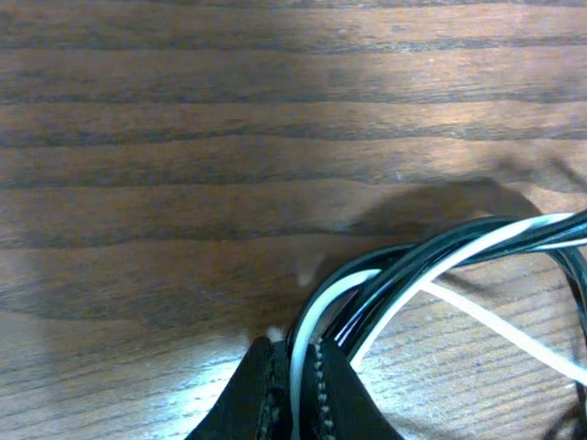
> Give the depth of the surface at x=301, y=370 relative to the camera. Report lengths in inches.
3.7
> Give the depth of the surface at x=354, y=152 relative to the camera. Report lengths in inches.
4.3
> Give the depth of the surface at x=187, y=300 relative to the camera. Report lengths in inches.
4.1
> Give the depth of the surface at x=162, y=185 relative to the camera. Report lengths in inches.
3.9
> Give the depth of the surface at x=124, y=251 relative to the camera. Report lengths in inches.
3.9
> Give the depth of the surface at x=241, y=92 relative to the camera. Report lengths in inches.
4.0
